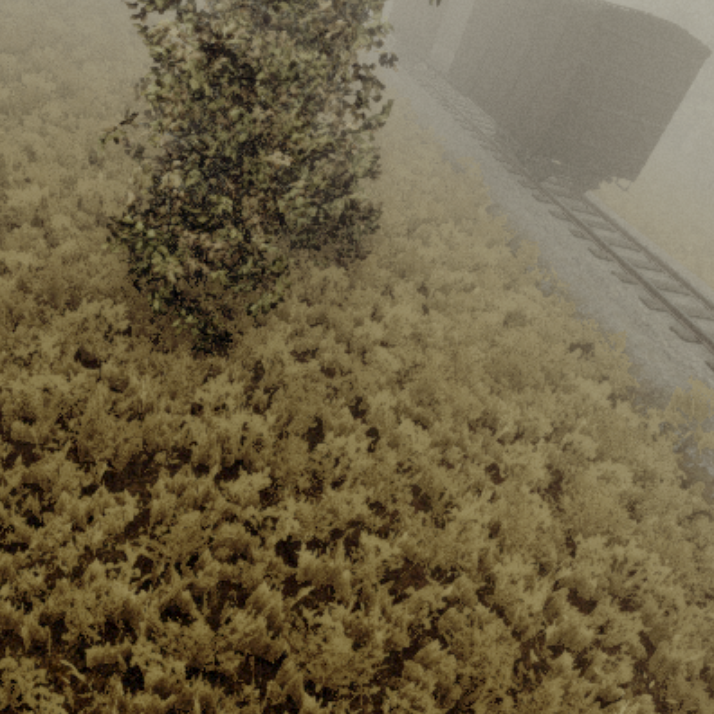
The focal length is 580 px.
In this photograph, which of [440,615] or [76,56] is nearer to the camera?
[440,615]

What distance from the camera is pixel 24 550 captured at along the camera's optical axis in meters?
4.95

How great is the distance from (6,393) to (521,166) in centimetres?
1553

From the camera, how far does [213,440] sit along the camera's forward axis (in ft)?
19.9

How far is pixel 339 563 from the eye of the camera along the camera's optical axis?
5369 millimetres

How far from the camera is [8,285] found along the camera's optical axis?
6355 mm

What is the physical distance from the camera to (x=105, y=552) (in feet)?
16.8

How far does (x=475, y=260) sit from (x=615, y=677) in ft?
24.4

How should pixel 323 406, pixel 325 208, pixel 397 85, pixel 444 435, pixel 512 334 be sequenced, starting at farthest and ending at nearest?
pixel 397 85, pixel 512 334, pixel 325 208, pixel 444 435, pixel 323 406

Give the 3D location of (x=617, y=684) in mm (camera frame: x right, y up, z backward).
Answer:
(2387, -2956, -5548)

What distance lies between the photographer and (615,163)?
15384 mm

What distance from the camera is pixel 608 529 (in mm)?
6891

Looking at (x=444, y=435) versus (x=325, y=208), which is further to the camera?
(x=325, y=208)

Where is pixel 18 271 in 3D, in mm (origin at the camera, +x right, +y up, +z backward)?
(-4073, 1059, -6971)

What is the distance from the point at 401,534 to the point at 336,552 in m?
0.89

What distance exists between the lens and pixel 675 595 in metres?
6.21

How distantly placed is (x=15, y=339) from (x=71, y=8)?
16.2m

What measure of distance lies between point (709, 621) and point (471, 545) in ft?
9.86

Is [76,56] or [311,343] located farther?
[76,56]

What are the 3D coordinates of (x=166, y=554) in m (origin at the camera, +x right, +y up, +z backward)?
(-1.56, -1.59, -4.95)

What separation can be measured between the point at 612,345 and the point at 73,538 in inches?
321

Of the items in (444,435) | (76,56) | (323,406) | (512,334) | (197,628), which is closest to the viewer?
(197,628)

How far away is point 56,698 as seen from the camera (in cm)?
390
